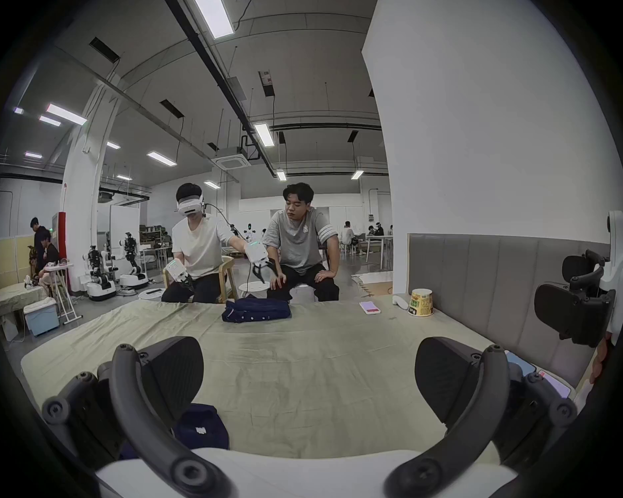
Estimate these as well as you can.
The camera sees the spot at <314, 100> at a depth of 476.7 centimeters.
